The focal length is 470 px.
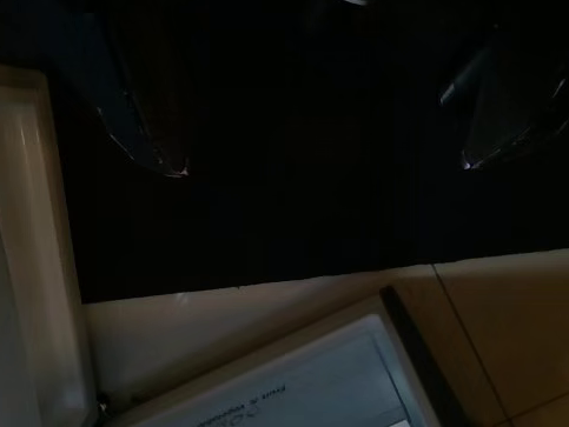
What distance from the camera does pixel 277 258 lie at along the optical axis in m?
0.687

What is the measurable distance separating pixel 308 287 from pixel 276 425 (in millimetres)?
221

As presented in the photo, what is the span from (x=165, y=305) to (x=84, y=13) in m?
0.680

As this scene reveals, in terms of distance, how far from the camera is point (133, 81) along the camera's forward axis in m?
0.074

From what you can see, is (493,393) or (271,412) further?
(493,393)

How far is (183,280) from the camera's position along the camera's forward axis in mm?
695

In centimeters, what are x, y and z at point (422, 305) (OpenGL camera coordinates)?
(20.9, -14.0, -70.5)

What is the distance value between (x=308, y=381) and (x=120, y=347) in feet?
1.039

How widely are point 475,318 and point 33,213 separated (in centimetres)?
64.2

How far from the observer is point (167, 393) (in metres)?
0.723

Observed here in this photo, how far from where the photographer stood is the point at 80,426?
637 mm

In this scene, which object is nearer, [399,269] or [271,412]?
[271,412]

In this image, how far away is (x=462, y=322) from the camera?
2.340ft

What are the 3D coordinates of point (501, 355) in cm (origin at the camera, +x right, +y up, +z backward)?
(34.3, -22.6, -72.8)

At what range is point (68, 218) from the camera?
675 mm

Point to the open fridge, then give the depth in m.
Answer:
(260, 419), 0.552 m

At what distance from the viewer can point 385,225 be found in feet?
2.225
